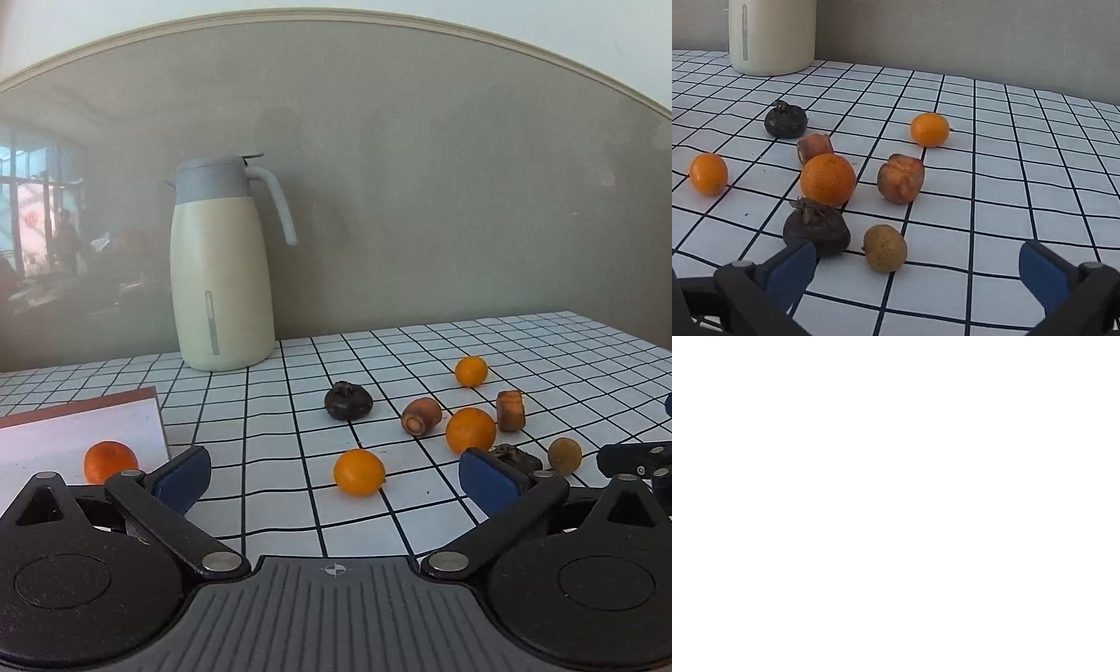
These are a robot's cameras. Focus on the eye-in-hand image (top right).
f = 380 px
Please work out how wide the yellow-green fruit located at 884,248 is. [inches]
about 1.0 inches
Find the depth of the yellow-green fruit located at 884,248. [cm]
about 21.1 centimeters
